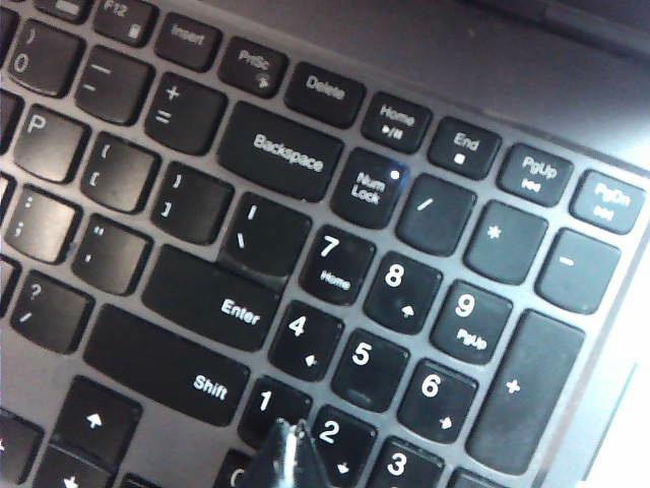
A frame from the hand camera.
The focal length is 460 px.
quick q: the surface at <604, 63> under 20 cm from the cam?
Yes
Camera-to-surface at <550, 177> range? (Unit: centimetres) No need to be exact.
10 cm
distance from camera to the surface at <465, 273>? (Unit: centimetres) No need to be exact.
10 cm
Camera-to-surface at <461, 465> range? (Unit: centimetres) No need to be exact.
10 cm
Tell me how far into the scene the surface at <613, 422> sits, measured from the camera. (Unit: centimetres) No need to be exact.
10 cm
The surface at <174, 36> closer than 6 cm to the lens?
No
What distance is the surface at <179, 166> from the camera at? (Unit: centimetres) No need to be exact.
11 cm
